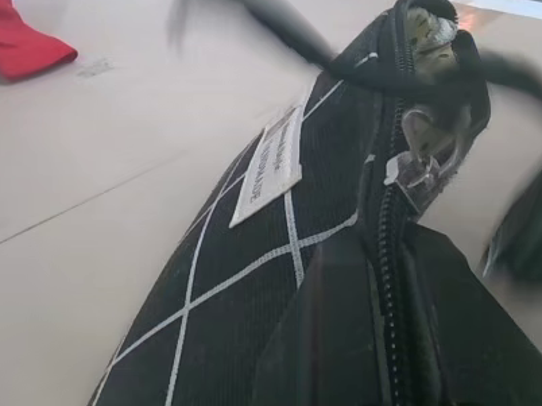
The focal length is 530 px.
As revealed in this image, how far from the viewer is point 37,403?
0.159 m

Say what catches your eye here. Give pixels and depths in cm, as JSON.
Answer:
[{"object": "white label", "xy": [267, 169], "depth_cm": 15.1}]

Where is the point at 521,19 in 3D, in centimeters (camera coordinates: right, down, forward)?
(26.5, -19.6, 54.0)

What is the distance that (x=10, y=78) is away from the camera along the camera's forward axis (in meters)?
0.399

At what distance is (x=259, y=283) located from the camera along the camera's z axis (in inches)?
4.73

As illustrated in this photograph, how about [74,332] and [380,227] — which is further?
[74,332]

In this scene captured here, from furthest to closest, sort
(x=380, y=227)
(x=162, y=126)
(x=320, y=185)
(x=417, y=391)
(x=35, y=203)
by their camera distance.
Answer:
(x=162, y=126)
(x=35, y=203)
(x=320, y=185)
(x=380, y=227)
(x=417, y=391)

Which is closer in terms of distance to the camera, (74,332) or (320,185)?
(320,185)

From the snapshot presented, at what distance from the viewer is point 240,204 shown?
5.99 inches

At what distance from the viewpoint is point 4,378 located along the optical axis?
16.9cm

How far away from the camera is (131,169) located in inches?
11.19

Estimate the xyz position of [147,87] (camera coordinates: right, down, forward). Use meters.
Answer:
(-0.086, -0.083, 0.390)

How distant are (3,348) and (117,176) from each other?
0.379 ft

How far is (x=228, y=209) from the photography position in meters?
0.157

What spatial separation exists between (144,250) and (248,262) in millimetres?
104

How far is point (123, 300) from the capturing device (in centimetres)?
19.7

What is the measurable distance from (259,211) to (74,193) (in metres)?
0.154
